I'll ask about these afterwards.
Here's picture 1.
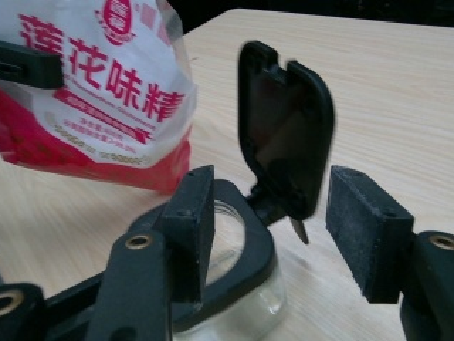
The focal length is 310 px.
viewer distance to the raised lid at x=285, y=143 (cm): 14.2
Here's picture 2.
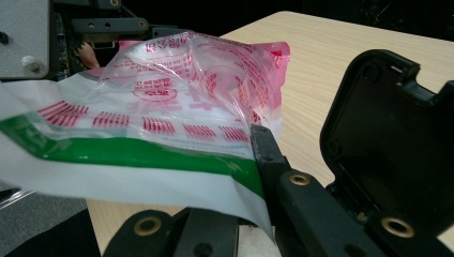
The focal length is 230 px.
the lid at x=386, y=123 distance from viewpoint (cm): 10.6
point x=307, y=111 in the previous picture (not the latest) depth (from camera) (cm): 11.9
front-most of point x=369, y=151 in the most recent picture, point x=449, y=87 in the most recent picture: point x=449, y=87 in the most recent picture
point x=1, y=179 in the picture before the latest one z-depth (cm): 40.5
